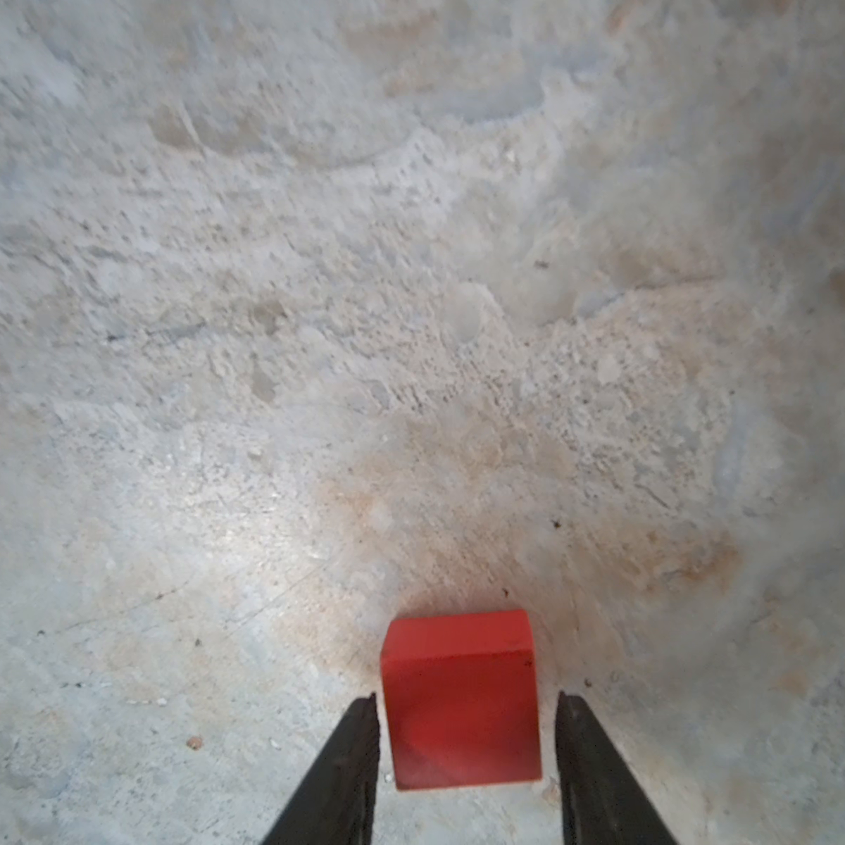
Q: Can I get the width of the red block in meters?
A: 0.029m
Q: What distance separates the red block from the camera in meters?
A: 0.091m
